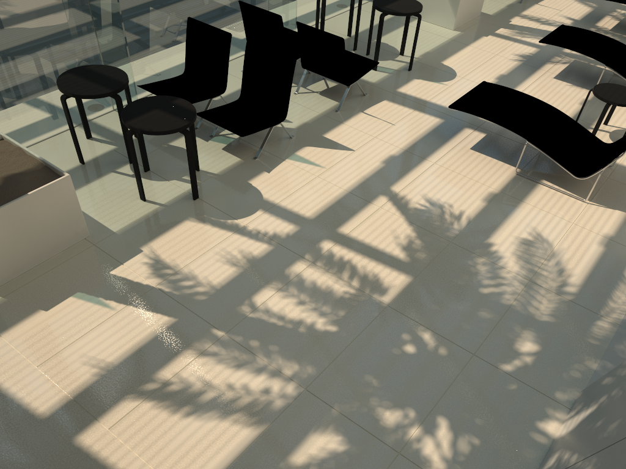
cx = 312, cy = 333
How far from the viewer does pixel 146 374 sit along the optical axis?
3.95 m

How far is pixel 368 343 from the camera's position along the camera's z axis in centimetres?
427

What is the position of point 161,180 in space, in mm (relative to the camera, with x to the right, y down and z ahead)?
(-1580, -1601, 5567)

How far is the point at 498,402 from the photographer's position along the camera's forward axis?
13.0 feet

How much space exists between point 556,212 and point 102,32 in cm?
520

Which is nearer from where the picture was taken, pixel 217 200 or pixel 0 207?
pixel 0 207

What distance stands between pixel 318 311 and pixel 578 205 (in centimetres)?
327

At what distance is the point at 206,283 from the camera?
15.1 ft

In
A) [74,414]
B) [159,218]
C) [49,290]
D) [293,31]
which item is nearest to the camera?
[74,414]

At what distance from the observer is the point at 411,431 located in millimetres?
3767

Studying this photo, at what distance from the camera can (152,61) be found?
21.4ft

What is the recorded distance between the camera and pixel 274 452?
359 centimetres

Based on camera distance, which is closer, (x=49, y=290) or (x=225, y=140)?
(x=49, y=290)

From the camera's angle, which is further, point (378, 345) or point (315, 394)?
point (378, 345)

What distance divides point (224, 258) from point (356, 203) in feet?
5.11

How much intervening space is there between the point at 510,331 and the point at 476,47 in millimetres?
6026

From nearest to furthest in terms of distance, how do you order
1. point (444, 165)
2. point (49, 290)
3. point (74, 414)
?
1. point (74, 414)
2. point (49, 290)
3. point (444, 165)

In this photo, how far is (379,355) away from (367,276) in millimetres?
908

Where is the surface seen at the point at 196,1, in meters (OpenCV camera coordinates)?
(-1.44, -4.12, 6.60)

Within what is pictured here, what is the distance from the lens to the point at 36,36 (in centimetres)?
532

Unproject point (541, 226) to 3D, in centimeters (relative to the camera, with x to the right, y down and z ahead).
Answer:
(233, -109, 542)

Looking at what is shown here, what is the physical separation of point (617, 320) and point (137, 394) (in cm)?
401

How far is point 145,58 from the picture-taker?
644 centimetres
